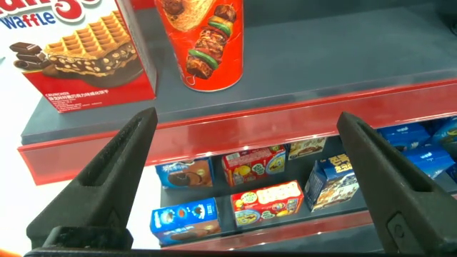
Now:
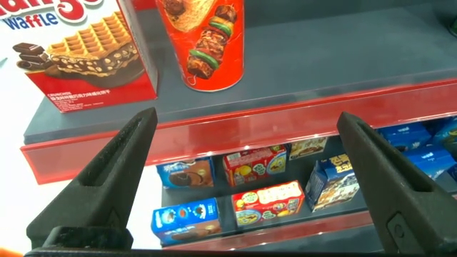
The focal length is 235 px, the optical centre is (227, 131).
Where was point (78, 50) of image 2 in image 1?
[76, 49]
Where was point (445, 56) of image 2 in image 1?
[445, 56]
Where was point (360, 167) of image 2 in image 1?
on the gripper
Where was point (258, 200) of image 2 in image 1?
[257, 200]
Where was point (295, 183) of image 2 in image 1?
[295, 182]
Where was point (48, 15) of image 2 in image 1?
[45, 14]
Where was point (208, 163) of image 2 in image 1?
[207, 163]
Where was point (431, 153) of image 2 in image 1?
[430, 153]
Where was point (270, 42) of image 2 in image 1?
[269, 42]
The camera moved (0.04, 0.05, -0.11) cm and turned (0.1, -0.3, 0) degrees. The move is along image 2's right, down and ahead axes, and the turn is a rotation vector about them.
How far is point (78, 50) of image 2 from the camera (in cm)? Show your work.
In image 1: (76, 49)
Lens distortion: small
Without the rotation = (76, 49) rotated by (-0.1, 0.3, 0) degrees = (78, 50)
Disparity in x = 78 - 78 = 0 px, too small to triangulate
Depth by eye ≈ 18.3 cm
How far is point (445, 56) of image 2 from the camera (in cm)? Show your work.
In image 1: (445, 56)
Lens distortion: small
Without the rotation = (445, 56) rotated by (-0.1, 0.3, 0) degrees = (447, 56)
Disparity in x = 447 - 445 = 2 px, too small to triangulate
Depth by eye ≈ 23.9 cm
